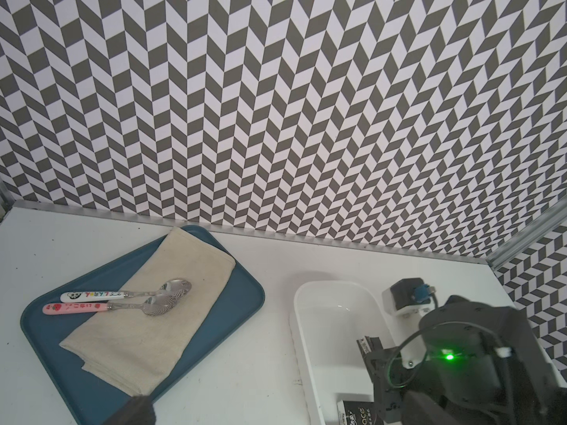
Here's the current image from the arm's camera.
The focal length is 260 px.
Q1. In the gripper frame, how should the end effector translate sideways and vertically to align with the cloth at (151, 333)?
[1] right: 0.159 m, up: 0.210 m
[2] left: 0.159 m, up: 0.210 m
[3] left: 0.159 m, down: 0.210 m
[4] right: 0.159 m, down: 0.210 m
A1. [3]

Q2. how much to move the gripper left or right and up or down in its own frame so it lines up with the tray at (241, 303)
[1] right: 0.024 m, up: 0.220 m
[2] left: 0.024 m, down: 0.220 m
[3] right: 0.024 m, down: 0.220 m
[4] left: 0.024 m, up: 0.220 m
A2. [2]

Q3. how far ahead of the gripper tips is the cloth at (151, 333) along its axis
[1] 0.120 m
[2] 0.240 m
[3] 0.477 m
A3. [2]

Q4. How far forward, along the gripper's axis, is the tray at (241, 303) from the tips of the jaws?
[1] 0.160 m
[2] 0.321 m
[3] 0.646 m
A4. [2]

